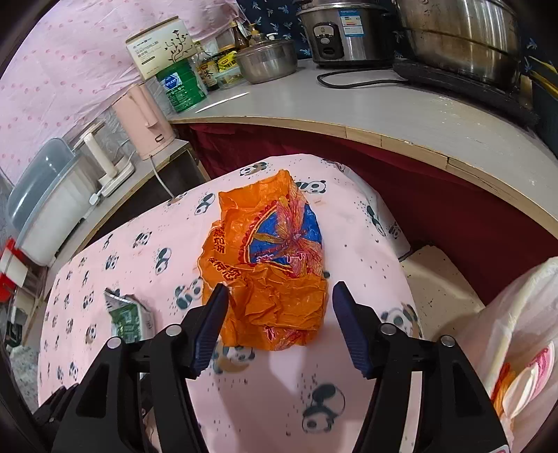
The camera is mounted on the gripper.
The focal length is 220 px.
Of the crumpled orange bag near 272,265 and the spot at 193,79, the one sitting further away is the spot at 193,79.
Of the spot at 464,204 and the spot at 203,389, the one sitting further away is the spot at 464,204.
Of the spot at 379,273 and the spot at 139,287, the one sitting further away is the spot at 139,287.
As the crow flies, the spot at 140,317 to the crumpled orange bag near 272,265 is 12.1 cm.
